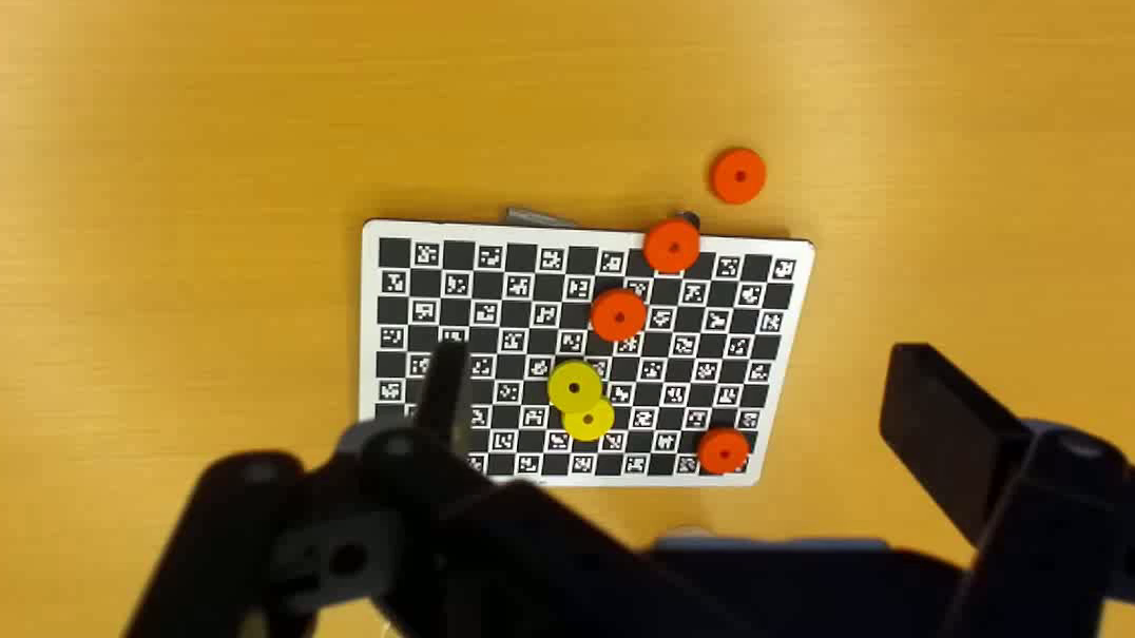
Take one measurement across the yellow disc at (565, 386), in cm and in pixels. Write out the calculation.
Physical size ~ 3.7 cm
Opposite edges: (547, 386), (601, 386)
Apparent size = 601 - 547 = 54 px
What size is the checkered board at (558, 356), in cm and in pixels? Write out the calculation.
Physical size ~ 29.7 cm
Opposite edges: (360, 347), (785, 367)
Apparent size = sqrt((785 - 360)**2 + (367 - 347)**2) = 425 px
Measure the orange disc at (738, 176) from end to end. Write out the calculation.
Physical size ~ 3.7 cm
Opposite edges: (711, 176), (766, 176)
Apparent size = 766 - 711 = 55 px
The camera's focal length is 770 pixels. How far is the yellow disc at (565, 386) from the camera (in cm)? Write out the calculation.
Distance = focal length * physical size / apparent size = 770 * 3.7 / 54 = 52.8 cm
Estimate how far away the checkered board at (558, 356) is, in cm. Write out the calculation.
Distance = focal length * physical size / apparent size = 770 * 29.7 / 425 = 53.8 cm
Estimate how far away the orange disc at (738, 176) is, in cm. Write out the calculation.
Distance = focal length * physical size / apparent size = 770 * 3.7 / 55 = 51.8 cm
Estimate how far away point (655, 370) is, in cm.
54.1
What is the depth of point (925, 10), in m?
0.500
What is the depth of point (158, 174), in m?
0.472
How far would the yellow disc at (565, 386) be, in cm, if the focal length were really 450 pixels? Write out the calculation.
Distance = focal length * physical size / apparent size = 450 * 3.7 / 54 = 30.8 cm
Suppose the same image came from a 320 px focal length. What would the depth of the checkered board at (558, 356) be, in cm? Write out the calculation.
Distance = focal length * physical size / apparent size = 320 * 29.7 / 425 = 22.4 cm
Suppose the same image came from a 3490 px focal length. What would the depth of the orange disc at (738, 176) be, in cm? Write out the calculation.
Distance = focal length * physical size / apparent size = 3490 * 3.7 / 55 = 234.8 cm
